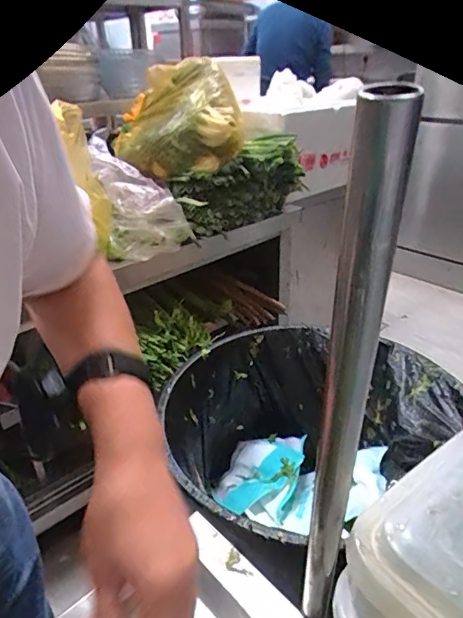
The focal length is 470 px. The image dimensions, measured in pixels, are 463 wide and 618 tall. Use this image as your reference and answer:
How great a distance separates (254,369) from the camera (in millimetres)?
971

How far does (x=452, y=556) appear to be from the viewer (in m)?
0.253

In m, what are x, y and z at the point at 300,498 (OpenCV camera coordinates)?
(0.132, 0.365, 0.898)

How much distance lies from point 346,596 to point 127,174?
40.96 inches

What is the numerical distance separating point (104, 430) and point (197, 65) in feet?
3.796

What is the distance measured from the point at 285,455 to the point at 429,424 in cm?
29.1

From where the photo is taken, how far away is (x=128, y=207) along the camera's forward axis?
110.9 centimetres

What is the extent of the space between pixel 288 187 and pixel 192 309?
19.95 inches

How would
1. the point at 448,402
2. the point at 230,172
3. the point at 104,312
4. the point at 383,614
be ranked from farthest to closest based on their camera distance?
1. the point at 230,172
2. the point at 448,402
3. the point at 104,312
4. the point at 383,614

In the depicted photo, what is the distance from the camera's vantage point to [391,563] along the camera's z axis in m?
0.253

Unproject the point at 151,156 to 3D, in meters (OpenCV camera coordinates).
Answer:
(-0.208, -0.397, 1.213)

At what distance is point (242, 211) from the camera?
53.53 inches

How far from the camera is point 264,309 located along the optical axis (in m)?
1.524

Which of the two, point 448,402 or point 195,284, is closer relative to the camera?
point 448,402

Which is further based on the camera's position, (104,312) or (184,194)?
(184,194)

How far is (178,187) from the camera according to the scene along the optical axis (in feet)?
4.047

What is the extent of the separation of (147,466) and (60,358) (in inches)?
5.31

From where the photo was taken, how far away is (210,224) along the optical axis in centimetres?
128.4

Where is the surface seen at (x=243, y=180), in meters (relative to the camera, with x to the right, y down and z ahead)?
(0.032, -0.354, 1.282)

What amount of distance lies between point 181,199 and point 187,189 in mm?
60

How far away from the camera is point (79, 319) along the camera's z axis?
387 mm

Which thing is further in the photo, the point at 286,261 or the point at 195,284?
the point at 286,261

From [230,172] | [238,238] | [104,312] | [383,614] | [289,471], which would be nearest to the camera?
[383,614]
